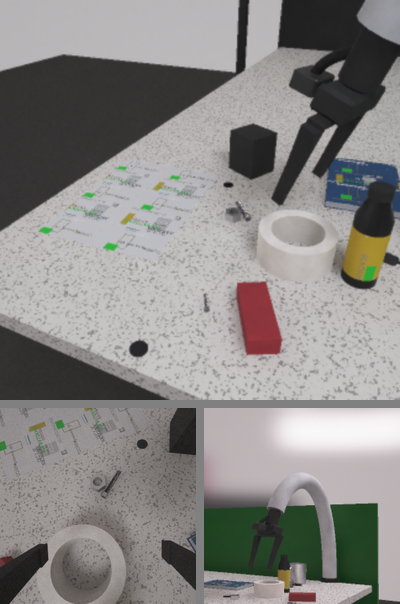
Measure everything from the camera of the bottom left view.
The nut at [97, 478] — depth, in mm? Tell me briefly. The nut at [97, 478] lies at roughly 246 mm from the camera.
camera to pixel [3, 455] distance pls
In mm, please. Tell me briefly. From the lens, pixel [3, 455] is about 277 mm away.
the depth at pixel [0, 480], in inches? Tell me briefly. The z-distance from the camera to pixel [0, 480] is 10.4 in.
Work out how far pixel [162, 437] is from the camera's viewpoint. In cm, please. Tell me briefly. The camera is separated from pixel [162, 437] by 26.7 cm.
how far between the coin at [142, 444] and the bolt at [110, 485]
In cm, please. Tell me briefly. The coin at [142, 444] and the bolt at [110, 485] sit about 10.6 cm from each other.
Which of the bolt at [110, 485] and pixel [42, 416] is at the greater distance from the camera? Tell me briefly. Between the bolt at [110, 485] and pixel [42, 416], the object deeper in the scene is pixel [42, 416].
